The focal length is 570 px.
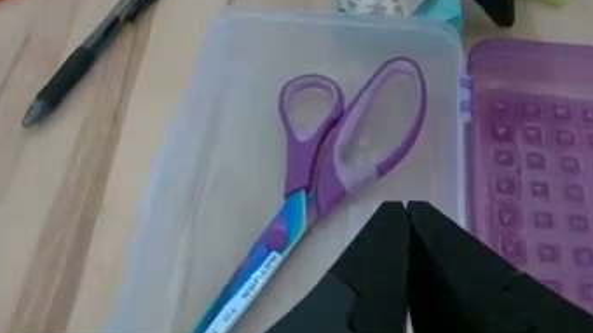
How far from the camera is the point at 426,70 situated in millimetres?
301

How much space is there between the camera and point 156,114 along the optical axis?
30.5 cm

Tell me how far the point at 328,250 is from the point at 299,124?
0.225 ft

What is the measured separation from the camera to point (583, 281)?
0.242m

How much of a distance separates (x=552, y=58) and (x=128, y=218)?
0.229m

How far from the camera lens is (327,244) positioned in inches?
10.17

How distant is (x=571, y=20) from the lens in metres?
0.332

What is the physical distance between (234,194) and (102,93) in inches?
3.93

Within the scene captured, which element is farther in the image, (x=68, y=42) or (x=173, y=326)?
(x=68, y=42)

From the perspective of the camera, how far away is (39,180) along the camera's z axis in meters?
0.287

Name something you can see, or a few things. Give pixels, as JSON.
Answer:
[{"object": "clear case", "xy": [220, 142]}]

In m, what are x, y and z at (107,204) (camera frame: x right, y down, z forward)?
(-0.089, 0.018, 0.278)

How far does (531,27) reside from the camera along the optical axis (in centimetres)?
32.9

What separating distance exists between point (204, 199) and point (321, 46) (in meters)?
0.114

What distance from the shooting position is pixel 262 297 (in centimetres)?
24.7

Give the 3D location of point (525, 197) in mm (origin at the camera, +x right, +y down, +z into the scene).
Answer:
(111, 15, 265)

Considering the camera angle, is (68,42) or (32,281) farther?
(68,42)

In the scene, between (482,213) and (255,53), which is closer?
(482,213)
